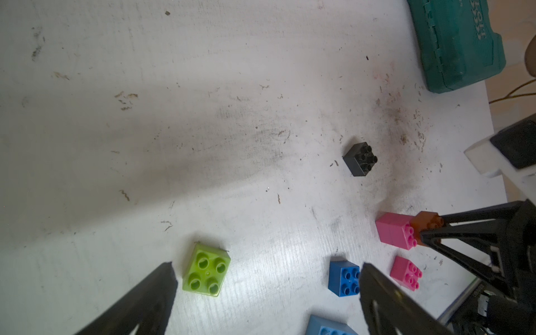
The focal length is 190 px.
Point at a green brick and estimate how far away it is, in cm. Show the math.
Pixel: (207, 269)
Opposite edges: (188, 264), (225, 277)
Size in the image = sqrt((225 - 188)^2 + (277 - 264)^2) = 39 px
Real size: about 3.4 cm
Distance from the camera = focal length * real size / size in the image = 190 * 3.4 / 39 = 16.6 cm
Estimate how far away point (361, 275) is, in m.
0.092
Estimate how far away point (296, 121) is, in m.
0.231
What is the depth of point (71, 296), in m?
0.141
